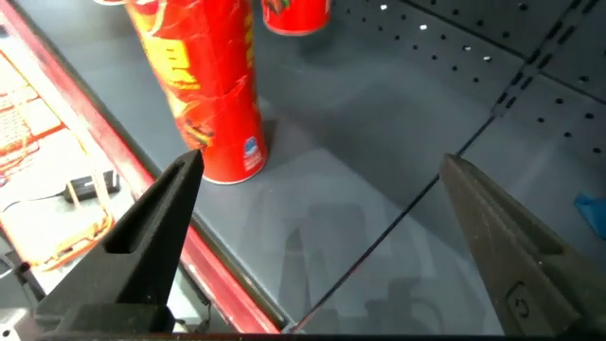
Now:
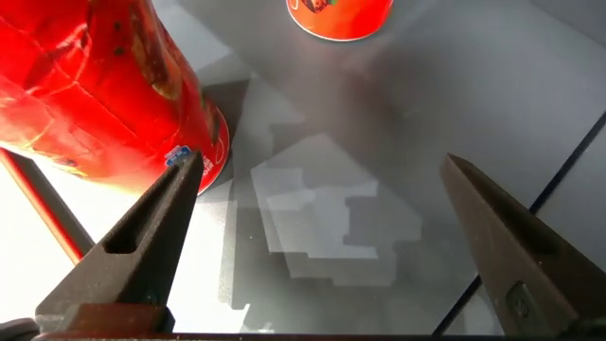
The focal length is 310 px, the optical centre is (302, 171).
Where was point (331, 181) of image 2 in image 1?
[328, 174]
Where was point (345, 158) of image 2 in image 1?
[336, 162]
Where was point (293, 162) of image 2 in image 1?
[305, 163]
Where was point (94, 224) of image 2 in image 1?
hidden
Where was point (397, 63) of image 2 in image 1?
[368, 113]
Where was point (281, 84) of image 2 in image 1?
[298, 122]
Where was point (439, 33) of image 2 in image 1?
[394, 97]
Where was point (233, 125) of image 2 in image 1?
[269, 143]
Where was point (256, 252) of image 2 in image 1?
[282, 210]
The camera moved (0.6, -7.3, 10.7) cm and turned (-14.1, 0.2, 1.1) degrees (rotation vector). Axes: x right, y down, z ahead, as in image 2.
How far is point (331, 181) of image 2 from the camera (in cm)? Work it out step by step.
Same point in image 1: (328, 174)
Lens distortion: small
Without the rotation = (328, 174) rotated by (14.1, -0.2, -1.1) degrees = (327, 96)
Shift in y = 96 - 181 = -85 px
Pixels from centre = 96 - 171 = -75 px
Depth = (focal length × move down - pixels from centre × move ahead) / shift = (310 × (-7.3) - (-75) × 10.7) / (-85) = (-2263 - (-802.5)) / (-85) = -1460.5 / (-85) = 17.2 cm
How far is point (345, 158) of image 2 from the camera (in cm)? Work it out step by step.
Same point in image 1: (336, 162)
Lens distortion: small
Without the rotation = (336, 162) rotated by (14.1, -0.2, -1.1) degrees = (335, 83)
Shift in y = 83 - 158 = -75 px
Pixels from centre = 83 - 171 = -88 px
Depth = (focal length × move down - pixels from centre × move ahead) / shift = (310 × (-7.3) - (-88) × 10.7) / (-75) = (-2263 - (-941.6)) / (-75) = -1321.4 / (-75) = 17.6 cm
